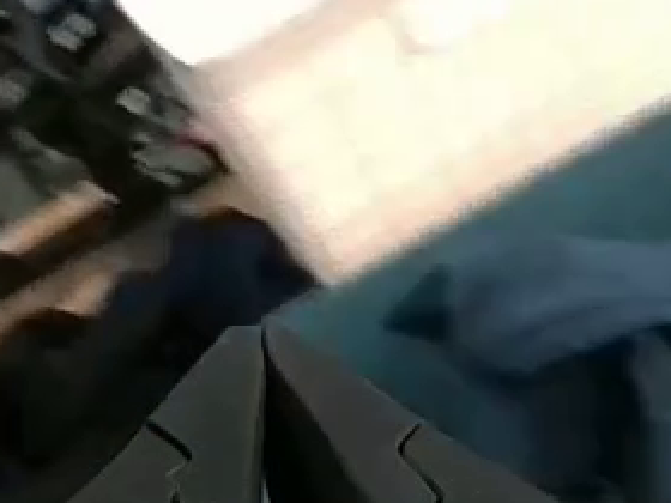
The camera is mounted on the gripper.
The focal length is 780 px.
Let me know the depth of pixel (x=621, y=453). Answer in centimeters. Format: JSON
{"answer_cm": 27.9}
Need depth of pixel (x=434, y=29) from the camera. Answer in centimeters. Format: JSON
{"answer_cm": 40.4}
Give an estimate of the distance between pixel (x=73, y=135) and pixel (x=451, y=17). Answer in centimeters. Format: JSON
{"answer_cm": 43.4}
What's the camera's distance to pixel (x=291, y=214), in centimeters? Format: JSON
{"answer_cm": 43.2}
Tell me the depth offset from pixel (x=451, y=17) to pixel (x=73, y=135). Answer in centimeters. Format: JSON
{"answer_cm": 30.7}
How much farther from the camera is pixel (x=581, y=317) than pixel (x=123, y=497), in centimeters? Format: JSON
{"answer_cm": 19.7}
